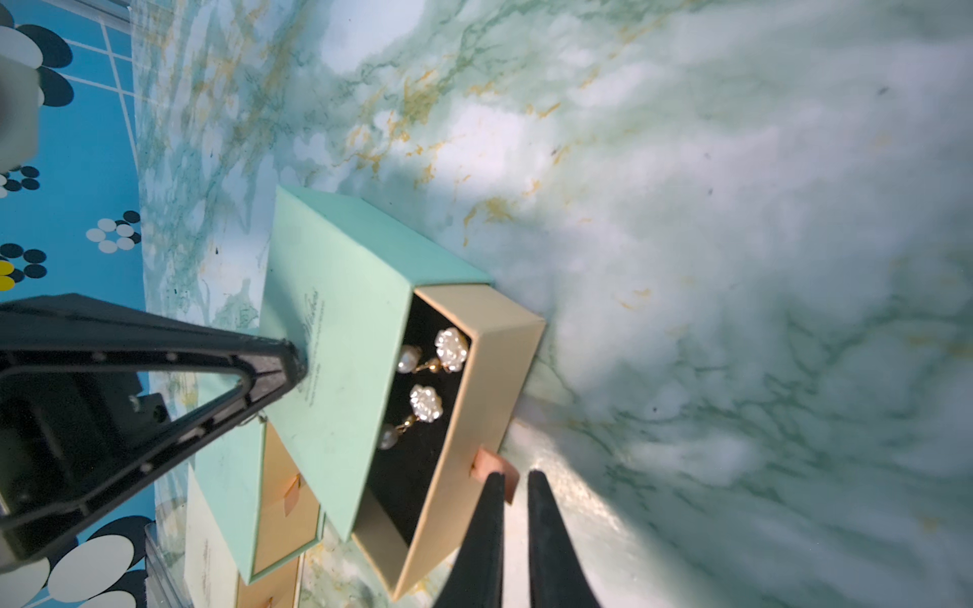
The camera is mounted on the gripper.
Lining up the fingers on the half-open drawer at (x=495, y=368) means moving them 0 cm to the left and 3 cm up.
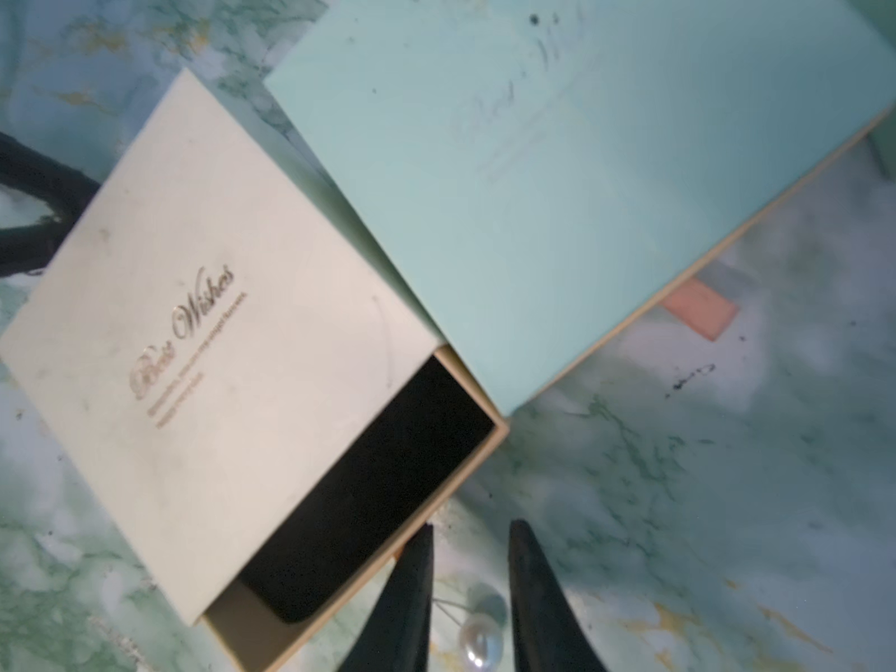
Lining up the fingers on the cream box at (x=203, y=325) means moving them 7 cm to the left and 5 cm up.
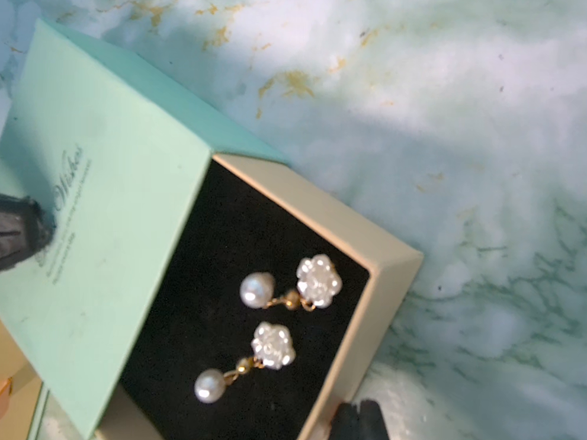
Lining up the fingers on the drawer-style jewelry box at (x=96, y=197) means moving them 7 cm to the left and 4 cm up.
